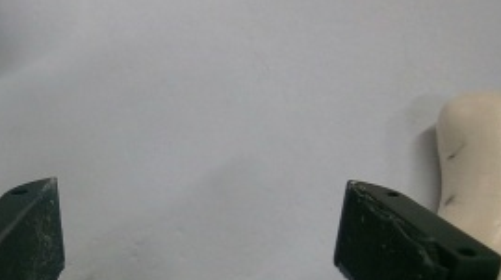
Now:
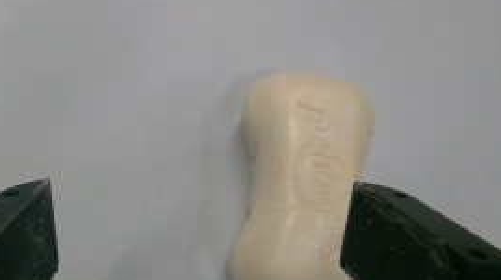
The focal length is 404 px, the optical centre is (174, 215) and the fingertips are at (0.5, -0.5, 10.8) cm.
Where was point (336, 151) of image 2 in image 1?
out of view
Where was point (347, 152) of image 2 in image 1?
out of view
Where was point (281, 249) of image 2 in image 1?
out of view
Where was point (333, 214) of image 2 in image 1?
out of view
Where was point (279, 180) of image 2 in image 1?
[494, 172]
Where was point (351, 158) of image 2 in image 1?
out of view
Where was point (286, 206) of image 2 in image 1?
out of view
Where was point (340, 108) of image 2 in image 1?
out of view
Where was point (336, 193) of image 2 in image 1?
out of view
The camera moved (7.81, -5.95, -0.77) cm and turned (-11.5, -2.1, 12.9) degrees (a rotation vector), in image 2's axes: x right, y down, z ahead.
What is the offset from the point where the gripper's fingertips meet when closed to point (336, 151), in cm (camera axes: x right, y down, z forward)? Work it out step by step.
Same point in image 1: out of view, so can't triangulate
Estimated depth: about 14.4 cm
Right of the camera = (x - centre x) * depth / focal length = (336 - 174) * 14.4 / 404 = 5.8 cm
Down from the camera = (y - centre y) * depth / focal length = (151 - 215) * 14.4 / 404 = -2.3 cm
Offset = (right, down, depth) - fingertips = (5.8, -2.3, 14.4) - (0.5, -0.5, 10.8) = (5.3, -1.8, 3.6) cm
Between the fingers? no
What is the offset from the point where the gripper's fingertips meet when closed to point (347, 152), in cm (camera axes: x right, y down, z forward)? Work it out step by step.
Same point in image 1: out of view, so can't triangulate
Estimated depth: about 14.5 cm
Right of the camera = (x - centre x) * depth / focal length = (347 - 174) * 14.5 / 404 = 6.2 cm
Down from the camera = (y - centre y) * depth / focal length = (152 - 215) * 14.5 / 404 = -2.3 cm
Offset = (right, down, depth) - fingertips = (6.2, -2.3, 14.5) - (0.5, -0.5, 10.8) = (5.7, -1.8, 3.7) cm
Between the fingers? no
